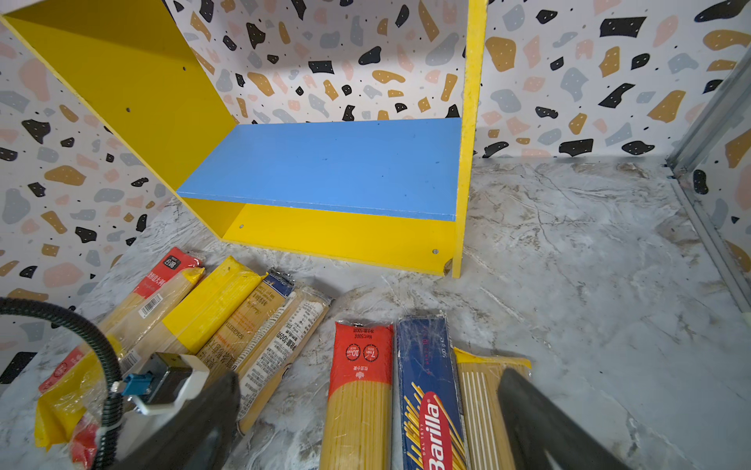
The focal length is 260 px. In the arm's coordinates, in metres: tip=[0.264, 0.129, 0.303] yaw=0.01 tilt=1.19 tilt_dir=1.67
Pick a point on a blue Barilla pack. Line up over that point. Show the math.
Blue Barilla pack: at (434, 444)
Where the gripper would land: (418, 444)
Error right in the picture ≈ 0.017 m
Error up in the picture ≈ -0.001 m
Picture right, in the arm's axes = (cos(yaw), sin(yaw)) = (cos(0.01), sin(0.01)) = (1.000, 0.010)
Picture up, in the arm's axes = (-sin(yaw), cos(yaw)) = (-0.010, 1.000)
Move = error right · picture right + error up · picture up = 0.017 · (1.000, 0.010) + (-0.001) · (-0.010, 1.000) = (0.017, -0.001) m
New position = tip + move = (0.264, 0.129) + (0.017, -0.001) = (0.281, 0.128) m
Distance to move = √(0.017² + (-0.001)²) = 0.017 m
Lined up already (within 0.02 m)? 0.017 < 0.02, so yes
